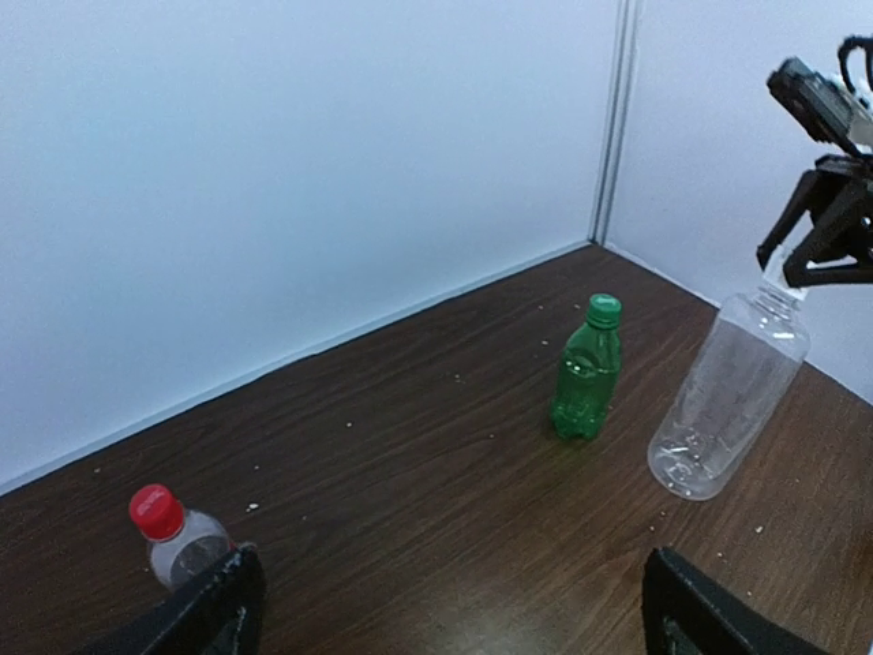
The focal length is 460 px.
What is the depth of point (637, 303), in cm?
69.4
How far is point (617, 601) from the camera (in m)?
0.33
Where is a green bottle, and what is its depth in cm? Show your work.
Location: (589, 369)
Opposite edges: (561, 362), (618, 373)
Size in the image = √((618 - 561)² + (373 - 362)²) = 58 px
True size ≈ 5.6 cm
Depth = focal length · true size / size in the image = 460 · 5.6 / 58 = 44.4 cm
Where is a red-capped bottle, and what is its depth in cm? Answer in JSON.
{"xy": [186, 539], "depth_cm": 23.7}
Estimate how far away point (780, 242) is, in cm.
24.0
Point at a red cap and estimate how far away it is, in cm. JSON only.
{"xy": [156, 512], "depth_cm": 21.6}
